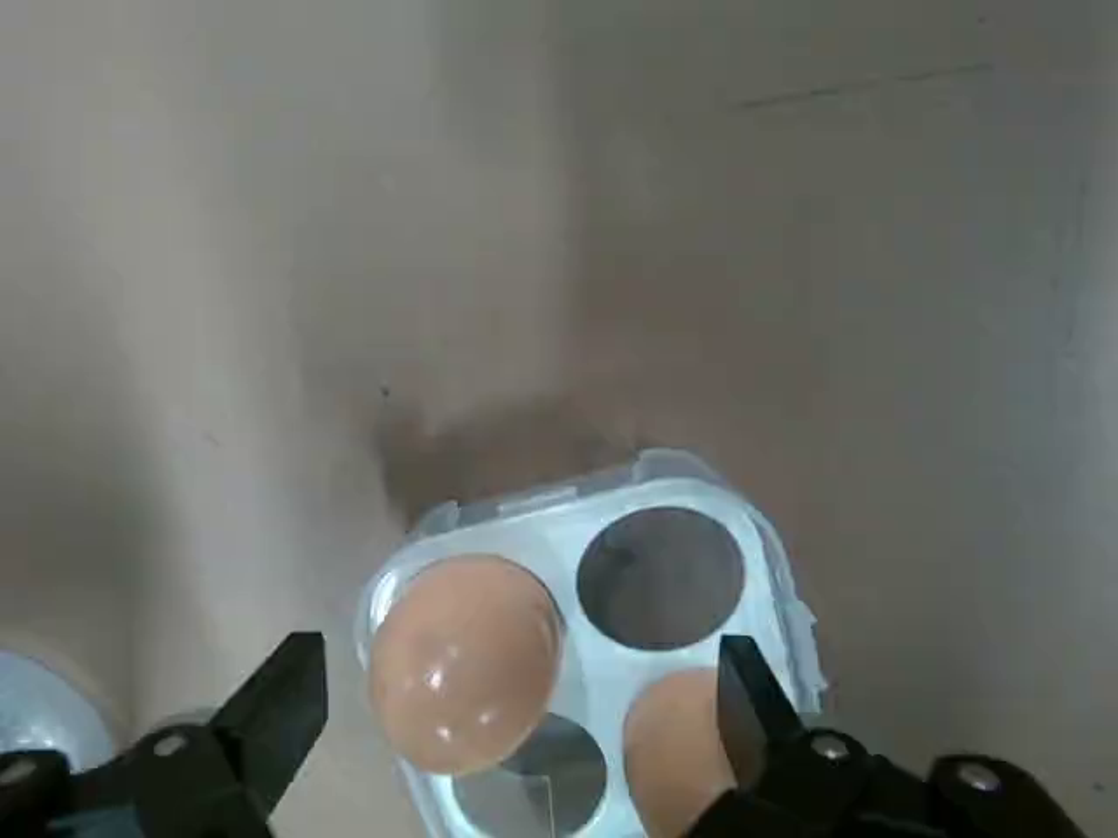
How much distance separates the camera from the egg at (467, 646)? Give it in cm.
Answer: Around 14.1 centimeters.
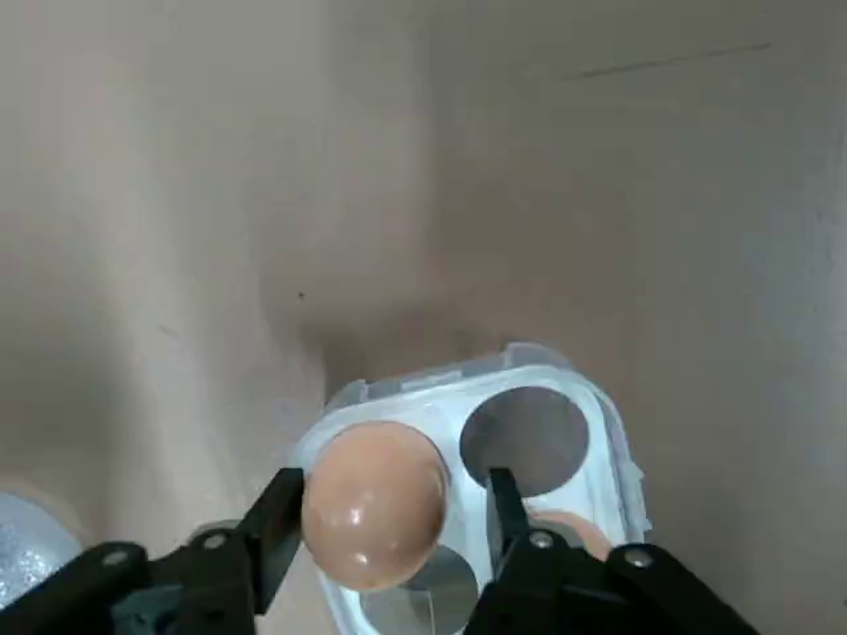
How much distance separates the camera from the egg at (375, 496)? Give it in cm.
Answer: Around 12.4 centimeters.
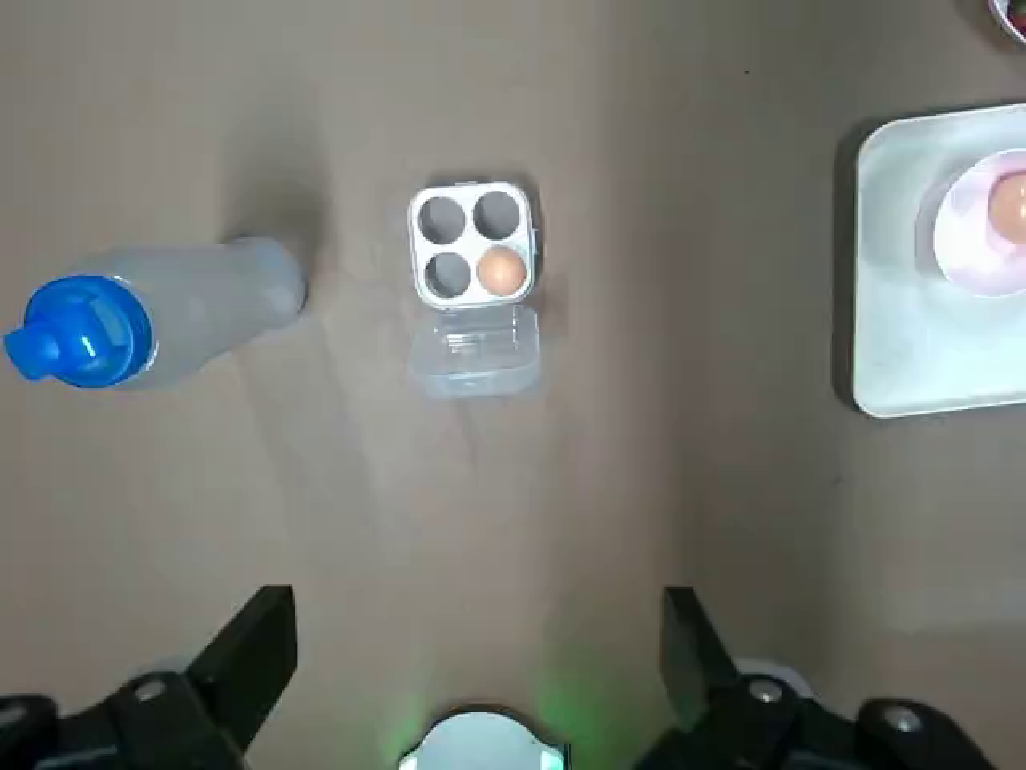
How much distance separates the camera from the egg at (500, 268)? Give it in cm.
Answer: Around 52.3 centimeters.
